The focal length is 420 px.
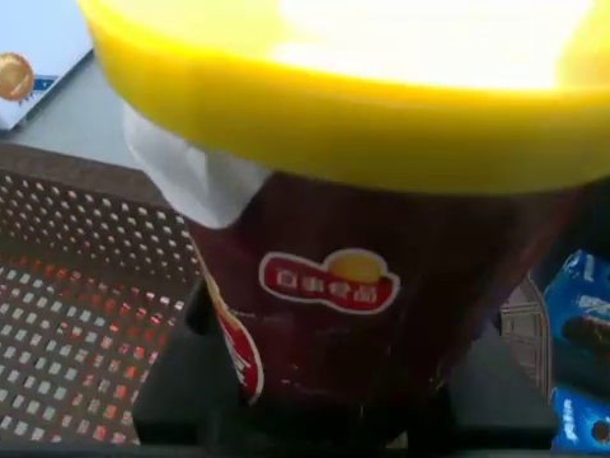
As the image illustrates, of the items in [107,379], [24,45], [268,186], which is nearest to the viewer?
[268,186]

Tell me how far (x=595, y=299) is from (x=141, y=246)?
43.0 centimetres

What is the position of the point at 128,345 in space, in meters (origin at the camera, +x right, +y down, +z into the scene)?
(-0.102, 0.068, 0.240)

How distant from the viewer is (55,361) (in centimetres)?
23.6

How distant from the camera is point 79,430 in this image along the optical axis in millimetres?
216

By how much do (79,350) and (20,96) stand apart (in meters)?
1.336

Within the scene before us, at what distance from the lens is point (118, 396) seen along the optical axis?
22.5cm

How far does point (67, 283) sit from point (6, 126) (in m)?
1.277

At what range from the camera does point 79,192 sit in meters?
0.214

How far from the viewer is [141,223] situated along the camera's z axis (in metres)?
0.217

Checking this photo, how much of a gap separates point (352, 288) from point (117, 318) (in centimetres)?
24.0

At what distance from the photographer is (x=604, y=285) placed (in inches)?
16.75

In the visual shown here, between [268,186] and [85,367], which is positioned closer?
[268,186]

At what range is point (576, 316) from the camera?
0.434 meters

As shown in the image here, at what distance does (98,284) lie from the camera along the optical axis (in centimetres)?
26.1

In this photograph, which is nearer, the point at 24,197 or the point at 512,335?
the point at 512,335

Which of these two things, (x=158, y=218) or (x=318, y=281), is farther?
(x=158, y=218)

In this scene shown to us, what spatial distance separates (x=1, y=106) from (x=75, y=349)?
131.1cm

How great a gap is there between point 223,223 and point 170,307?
226 mm

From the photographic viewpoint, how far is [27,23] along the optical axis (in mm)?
1188

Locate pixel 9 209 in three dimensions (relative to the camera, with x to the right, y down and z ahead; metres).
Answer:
(-0.179, -0.012, 0.246)

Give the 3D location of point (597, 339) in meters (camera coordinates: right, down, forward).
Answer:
(0.291, 0.109, 0.425)

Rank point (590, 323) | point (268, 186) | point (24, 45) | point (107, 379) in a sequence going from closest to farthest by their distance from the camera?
point (268, 186) → point (107, 379) → point (590, 323) → point (24, 45)
